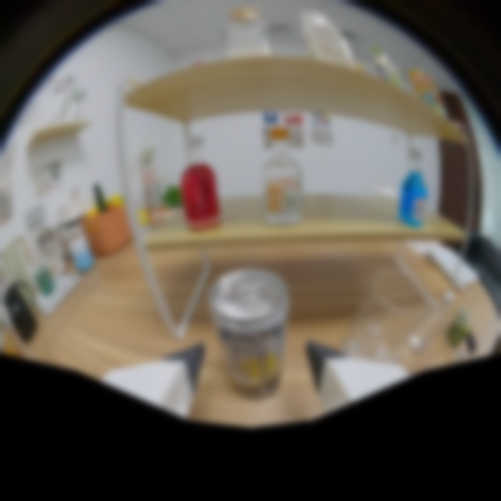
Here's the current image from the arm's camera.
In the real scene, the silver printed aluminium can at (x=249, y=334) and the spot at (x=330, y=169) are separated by 204.4cm, point to point.
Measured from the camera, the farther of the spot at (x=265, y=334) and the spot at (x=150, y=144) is the spot at (x=150, y=144).
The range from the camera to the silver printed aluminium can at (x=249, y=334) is 11.2cm.
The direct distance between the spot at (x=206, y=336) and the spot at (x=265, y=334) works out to 18.3cm.
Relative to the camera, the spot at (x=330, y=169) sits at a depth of 175.8cm.
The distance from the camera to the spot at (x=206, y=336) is 26.4cm.
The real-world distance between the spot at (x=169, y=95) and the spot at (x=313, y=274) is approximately 39.5cm.
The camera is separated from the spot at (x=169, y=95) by 14.1cm.
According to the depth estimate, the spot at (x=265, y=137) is 166.9cm from the camera.
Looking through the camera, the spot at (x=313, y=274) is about 39.0cm away.
